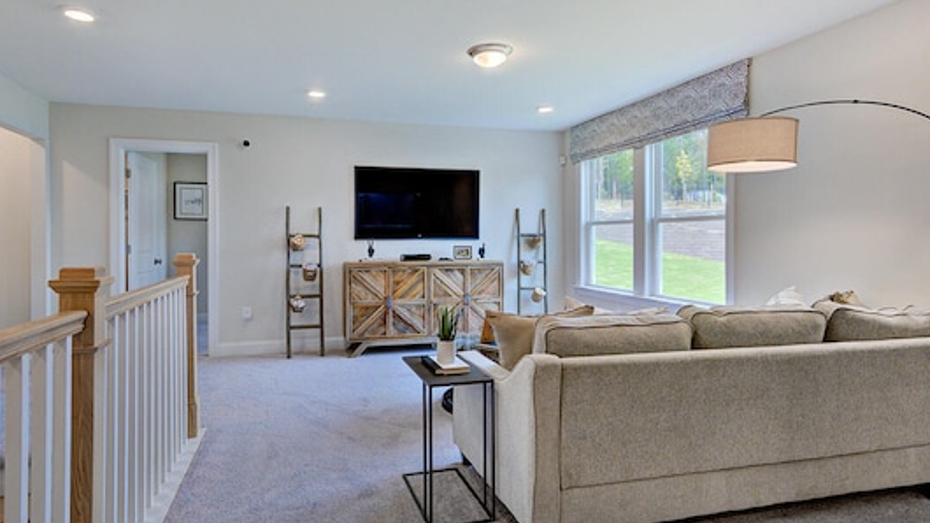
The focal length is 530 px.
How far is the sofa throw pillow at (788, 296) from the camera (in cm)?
311.3
